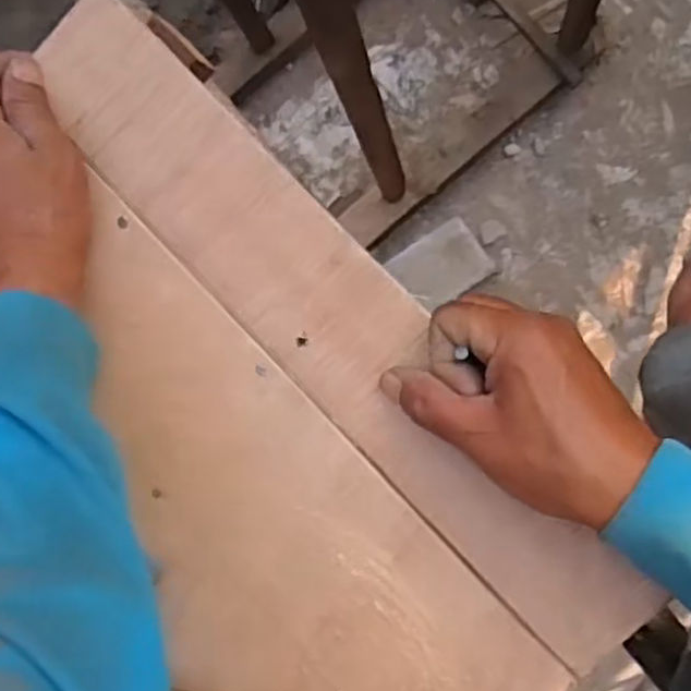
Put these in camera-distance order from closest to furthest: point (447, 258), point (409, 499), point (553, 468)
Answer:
point (553, 468) < point (409, 499) < point (447, 258)

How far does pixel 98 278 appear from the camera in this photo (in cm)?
41.6

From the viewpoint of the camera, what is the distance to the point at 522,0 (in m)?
2.424

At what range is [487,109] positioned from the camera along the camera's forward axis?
7.935 feet

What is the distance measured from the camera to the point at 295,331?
15.70 inches

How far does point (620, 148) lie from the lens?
2395 mm

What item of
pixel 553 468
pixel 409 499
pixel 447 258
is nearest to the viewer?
pixel 553 468

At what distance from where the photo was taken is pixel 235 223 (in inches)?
15.84

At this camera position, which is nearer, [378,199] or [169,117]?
[169,117]

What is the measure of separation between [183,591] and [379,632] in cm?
10.2

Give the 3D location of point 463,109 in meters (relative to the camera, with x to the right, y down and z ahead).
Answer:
(0.352, -0.701, 2.439)

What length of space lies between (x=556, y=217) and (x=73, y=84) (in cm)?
215.8

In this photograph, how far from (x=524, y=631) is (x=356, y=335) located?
0.159 m

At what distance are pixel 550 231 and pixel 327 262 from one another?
214.0 centimetres

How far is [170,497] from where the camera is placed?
416 mm

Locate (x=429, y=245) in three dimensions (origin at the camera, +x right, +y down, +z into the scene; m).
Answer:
(0.240, -0.283, 2.330)

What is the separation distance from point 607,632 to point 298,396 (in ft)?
0.589

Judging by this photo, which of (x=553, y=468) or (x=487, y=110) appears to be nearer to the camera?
(x=553, y=468)

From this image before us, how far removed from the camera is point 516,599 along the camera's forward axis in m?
0.383

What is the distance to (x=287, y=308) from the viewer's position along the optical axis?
0.399 m

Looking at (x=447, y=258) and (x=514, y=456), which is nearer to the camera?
(x=514, y=456)

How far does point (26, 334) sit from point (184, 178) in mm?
113

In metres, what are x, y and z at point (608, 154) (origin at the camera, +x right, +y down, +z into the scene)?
(0.771, -0.560, 2.400)
